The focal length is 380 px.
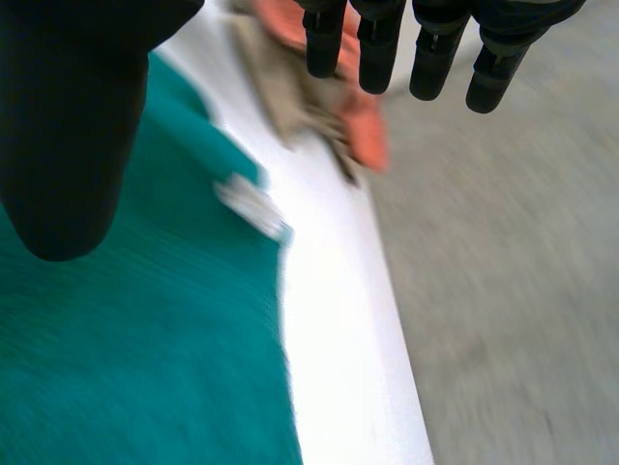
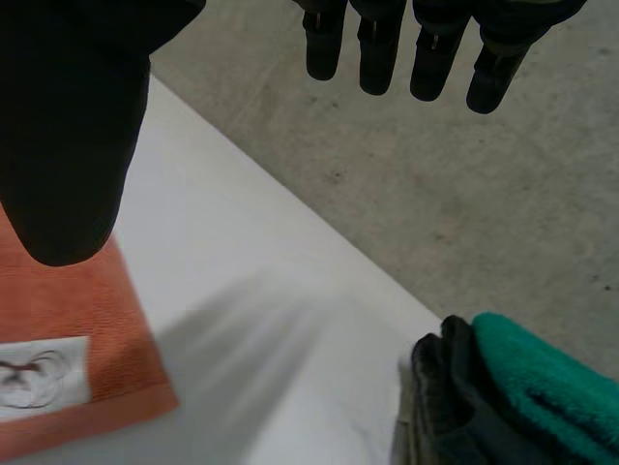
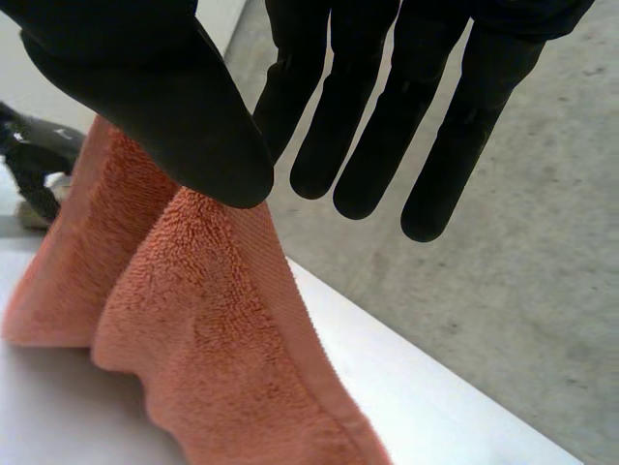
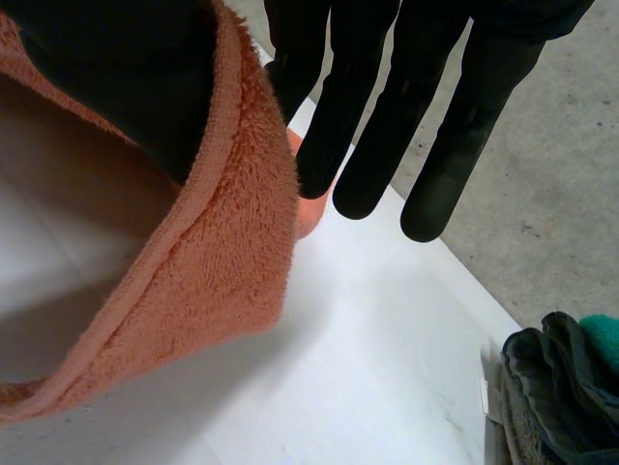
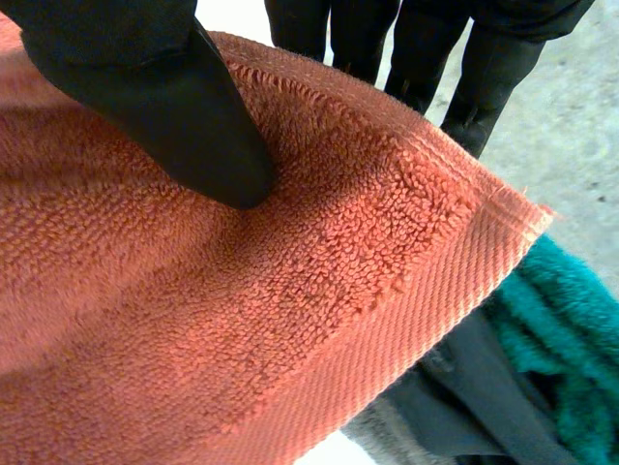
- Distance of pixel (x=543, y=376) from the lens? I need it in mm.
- 201 millimeters
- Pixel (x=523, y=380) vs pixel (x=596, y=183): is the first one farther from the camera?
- no
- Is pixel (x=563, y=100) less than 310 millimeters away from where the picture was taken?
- no
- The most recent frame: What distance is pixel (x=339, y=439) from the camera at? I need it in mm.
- 217 millimeters
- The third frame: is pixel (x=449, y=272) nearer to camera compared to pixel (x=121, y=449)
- no
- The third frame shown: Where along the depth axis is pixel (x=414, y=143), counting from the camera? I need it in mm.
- 755 millimeters
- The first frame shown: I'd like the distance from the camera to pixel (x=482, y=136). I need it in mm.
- 730 millimeters
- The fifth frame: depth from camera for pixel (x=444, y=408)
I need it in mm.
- 180 millimeters
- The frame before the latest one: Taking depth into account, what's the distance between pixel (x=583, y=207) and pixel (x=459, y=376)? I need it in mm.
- 371 millimeters
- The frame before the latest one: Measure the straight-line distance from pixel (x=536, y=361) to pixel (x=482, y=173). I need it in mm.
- 339 millimeters
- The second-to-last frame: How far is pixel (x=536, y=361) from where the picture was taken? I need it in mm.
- 309 millimeters
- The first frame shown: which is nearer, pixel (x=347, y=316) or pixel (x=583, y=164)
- pixel (x=347, y=316)
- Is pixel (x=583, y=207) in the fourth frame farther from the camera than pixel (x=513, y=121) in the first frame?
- no
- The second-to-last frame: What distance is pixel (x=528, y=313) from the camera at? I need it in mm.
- 588 millimeters
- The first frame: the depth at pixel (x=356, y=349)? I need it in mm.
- 414 millimeters
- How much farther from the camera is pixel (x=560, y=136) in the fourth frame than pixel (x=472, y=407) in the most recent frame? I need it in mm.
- 356 millimeters
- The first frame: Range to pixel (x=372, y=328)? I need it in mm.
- 498 millimeters
